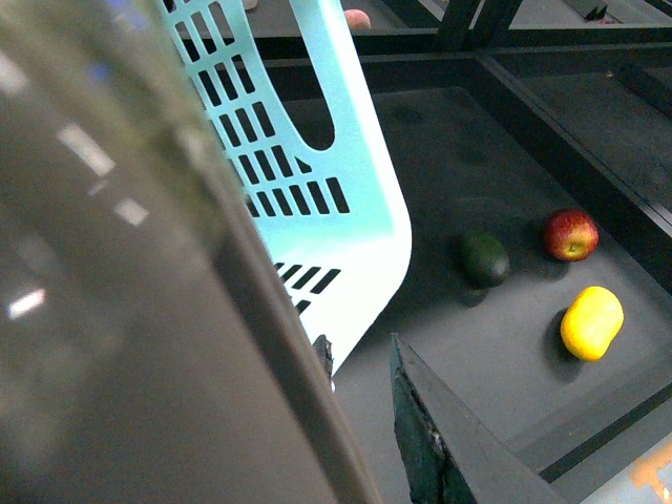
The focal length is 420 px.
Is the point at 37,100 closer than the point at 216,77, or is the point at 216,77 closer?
the point at 37,100

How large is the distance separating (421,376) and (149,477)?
0.056 meters

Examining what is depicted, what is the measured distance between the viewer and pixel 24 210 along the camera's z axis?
106 mm

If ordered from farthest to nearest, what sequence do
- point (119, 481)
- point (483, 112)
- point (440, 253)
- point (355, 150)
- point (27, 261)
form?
1. point (483, 112)
2. point (440, 253)
3. point (355, 150)
4. point (27, 261)
5. point (119, 481)

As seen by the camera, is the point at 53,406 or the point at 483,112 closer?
the point at 53,406

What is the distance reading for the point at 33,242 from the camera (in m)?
0.104

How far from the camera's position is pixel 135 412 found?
0.294 feet

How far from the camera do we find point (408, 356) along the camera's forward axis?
88 millimetres

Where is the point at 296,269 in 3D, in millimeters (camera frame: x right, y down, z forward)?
(-26, 7, 281)

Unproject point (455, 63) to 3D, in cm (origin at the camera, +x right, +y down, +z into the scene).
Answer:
(25.3, -41.2, 88.2)

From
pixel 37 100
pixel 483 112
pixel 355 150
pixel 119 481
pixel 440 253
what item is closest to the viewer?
pixel 119 481

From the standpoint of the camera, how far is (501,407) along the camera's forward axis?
19.27 inches

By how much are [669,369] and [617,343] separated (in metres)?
0.071

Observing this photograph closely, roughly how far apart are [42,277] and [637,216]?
0.816 meters

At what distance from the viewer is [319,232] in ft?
0.912

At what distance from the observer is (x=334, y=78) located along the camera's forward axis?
20.4 centimetres

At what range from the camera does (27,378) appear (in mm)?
90

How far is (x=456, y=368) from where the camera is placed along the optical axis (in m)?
0.507

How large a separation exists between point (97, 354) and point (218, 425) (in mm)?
34

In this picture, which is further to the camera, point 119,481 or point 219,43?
point 219,43

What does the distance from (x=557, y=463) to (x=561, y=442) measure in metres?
0.030

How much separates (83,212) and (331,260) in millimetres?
160

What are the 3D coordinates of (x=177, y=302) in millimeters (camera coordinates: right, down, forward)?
(-49, 14, 130)
